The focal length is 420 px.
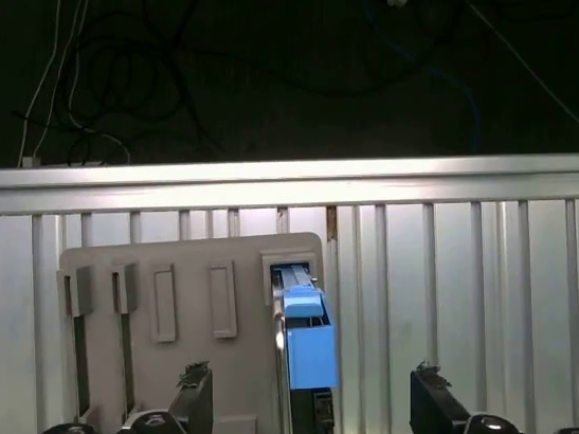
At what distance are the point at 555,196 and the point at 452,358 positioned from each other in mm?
158

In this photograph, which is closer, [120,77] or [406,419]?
[406,419]

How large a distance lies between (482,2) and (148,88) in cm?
97.9

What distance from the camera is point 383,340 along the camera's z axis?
1.133 feet

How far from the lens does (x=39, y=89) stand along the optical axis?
3.780 feet

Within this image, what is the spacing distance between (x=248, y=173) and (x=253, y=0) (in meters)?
1.00

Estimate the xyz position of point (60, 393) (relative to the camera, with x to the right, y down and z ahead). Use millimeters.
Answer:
(-184, 142, 332)

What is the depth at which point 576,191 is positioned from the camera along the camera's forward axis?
1.153 feet

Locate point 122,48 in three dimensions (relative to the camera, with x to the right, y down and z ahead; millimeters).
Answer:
(-471, -476, 1151)

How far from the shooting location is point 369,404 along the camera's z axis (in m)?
0.34

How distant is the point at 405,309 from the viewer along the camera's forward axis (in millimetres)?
346

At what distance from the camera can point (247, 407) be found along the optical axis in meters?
0.33

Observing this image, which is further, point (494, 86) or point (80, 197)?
point (494, 86)

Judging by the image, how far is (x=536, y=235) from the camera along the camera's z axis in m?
0.35

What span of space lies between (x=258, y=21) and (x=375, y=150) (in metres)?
0.49

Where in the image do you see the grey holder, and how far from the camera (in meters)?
(181, 269), 0.327 meters

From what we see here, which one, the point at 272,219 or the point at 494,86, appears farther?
the point at 494,86

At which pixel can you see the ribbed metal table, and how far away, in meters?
(490,269), 0.349 meters

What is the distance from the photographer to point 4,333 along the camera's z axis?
329mm
